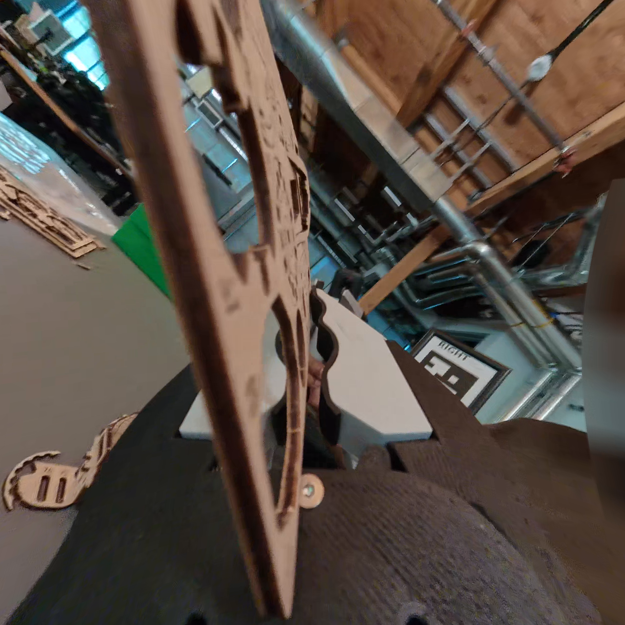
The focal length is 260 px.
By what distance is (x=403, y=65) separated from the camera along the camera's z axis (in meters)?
2.683

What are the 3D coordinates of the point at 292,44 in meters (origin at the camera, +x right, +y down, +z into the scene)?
(-0.183, -2.491, 2.439)

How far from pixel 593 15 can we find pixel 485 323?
2.617 metres

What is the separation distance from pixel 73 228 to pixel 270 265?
45.5 centimetres

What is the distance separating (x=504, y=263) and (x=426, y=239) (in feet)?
2.995

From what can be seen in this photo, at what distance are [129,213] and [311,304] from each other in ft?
17.417

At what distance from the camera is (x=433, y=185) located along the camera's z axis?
251.8cm

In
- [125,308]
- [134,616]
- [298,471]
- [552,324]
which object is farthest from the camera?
[552,324]

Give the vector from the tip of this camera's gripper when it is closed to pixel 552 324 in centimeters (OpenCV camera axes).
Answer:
(214.5, 12.1, 219.1)

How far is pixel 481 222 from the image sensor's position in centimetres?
301.7

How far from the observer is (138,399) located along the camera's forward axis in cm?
22.1

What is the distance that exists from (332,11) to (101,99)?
2314 millimetres

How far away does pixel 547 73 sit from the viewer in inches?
75.71

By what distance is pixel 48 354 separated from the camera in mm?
185

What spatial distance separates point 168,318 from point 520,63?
3.062m

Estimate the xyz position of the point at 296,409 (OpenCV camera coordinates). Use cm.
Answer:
(-0.4, 2.6, 7.2)

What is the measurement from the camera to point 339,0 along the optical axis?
98.51 inches

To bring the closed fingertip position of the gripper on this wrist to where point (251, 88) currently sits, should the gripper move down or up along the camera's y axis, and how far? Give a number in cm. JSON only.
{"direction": "up", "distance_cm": 3.3}

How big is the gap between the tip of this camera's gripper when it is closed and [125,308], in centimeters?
28.7

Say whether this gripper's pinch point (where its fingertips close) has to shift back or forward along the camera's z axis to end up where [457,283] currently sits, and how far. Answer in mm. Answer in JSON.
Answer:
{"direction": "forward", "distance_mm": 3152}

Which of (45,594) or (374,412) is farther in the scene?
(374,412)

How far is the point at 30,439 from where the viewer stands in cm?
13.7

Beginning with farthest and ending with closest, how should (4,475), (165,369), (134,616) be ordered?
(165,369), (4,475), (134,616)

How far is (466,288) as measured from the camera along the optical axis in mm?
3300

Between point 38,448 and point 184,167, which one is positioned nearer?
point 184,167

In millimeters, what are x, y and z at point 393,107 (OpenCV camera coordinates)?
(924, -2350, 3007)

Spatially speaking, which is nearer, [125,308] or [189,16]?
[189,16]
